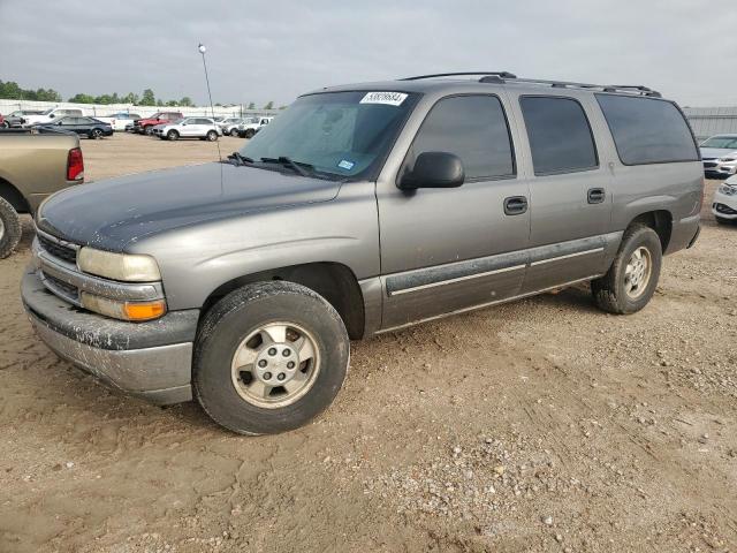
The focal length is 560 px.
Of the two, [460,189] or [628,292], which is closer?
[460,189]

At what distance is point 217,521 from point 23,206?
5.32 m

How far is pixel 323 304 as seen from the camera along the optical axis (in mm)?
2885

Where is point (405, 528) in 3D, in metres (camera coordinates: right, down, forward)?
(0.15, 1.03, 2.30)

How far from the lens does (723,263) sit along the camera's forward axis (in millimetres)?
6930

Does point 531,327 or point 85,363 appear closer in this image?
point 85,363

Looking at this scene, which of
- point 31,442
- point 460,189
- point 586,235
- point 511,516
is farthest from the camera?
point 586,235

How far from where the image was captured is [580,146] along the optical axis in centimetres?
411

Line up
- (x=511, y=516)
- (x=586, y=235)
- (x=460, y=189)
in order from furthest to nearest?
(x=586, y=235) → (x=460, y=189) → (x=511, y=516)

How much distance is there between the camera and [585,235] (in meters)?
4.16

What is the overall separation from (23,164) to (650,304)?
644 centimetres

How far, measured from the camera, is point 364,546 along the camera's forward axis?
7.22 ft

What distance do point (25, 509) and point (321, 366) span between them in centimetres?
142

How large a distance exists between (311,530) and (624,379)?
2.40m

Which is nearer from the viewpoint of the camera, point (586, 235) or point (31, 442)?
point (31, 442)

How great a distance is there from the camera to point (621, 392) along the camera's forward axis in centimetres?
352

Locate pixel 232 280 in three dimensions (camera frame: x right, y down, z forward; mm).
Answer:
(-667, 20, 2750)

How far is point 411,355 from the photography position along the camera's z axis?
3.95 meters

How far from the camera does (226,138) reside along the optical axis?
129ft

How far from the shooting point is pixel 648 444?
2.94 metres

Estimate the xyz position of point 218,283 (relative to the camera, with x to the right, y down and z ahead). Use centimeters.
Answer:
(-69, 3, 260)

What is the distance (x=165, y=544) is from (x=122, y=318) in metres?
0.96

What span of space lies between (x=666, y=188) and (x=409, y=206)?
278 centimetres
